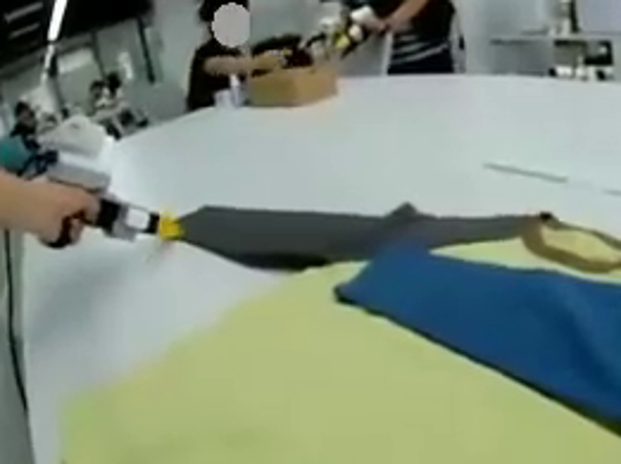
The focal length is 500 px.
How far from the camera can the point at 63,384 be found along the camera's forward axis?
15.27 inches

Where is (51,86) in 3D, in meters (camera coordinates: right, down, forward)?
(-2.860, -1.558, 4.794)

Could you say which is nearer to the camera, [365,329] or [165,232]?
[365,329]

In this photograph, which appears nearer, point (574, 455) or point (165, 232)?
point (574, 455)

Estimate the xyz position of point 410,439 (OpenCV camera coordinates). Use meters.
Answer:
(0.049, 0.108, 0.243)

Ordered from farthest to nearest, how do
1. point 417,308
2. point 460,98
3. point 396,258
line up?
point 460,98 > point 396,258 > point 417,308

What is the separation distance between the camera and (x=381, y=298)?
1.197 feet

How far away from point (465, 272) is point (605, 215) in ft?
0.573

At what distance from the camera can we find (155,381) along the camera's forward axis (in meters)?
0.353

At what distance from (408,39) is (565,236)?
1.452 metres

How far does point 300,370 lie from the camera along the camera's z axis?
0.322 m

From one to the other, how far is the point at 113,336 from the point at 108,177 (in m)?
0.181

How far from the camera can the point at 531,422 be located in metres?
0.225

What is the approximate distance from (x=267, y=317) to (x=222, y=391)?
3.24 inches

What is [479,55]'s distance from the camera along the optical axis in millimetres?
2776

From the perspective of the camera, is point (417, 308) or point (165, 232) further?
point (165, 232)

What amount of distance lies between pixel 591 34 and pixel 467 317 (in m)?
2.457

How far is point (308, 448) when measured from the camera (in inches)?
10.14

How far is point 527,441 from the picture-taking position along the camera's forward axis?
0.216 meters

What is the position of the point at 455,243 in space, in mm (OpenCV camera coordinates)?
(124, 10, 420)

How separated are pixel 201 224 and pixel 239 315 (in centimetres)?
25.7

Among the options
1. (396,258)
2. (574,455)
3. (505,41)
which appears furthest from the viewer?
(505,41)

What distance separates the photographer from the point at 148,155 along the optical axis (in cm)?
128.2
